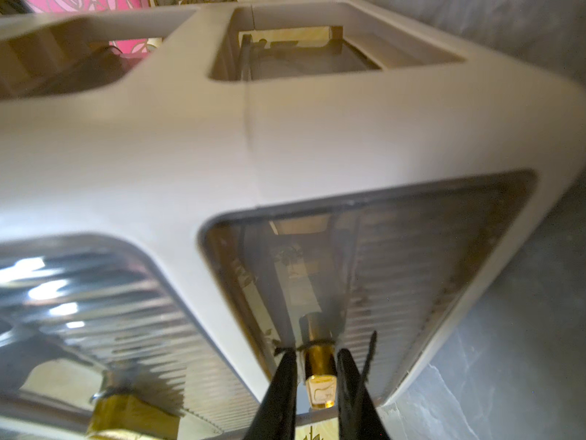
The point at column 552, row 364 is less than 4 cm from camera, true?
no
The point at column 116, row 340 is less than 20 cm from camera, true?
yes
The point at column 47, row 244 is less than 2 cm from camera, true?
no
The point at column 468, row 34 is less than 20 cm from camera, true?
yes
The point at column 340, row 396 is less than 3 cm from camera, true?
no
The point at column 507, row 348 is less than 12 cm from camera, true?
yes
